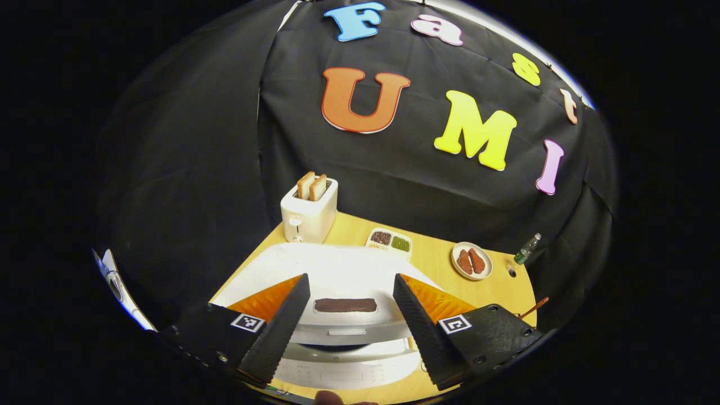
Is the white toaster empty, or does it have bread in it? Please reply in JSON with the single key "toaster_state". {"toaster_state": "has bread in it"}
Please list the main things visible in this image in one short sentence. The image shows a toaster, a divided dish, a round dish of reddish-brown food, a small bottle, a large white object with a dark brown strip, gripper jaws, and colourful letters on a black curtain.
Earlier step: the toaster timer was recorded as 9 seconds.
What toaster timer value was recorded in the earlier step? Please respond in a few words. 9 seconds.
Which is further into the scene, pixel (477, 224) or the table at (439, 253)? pixel (477, 224)
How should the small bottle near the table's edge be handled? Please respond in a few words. Grip gently and keep upright.
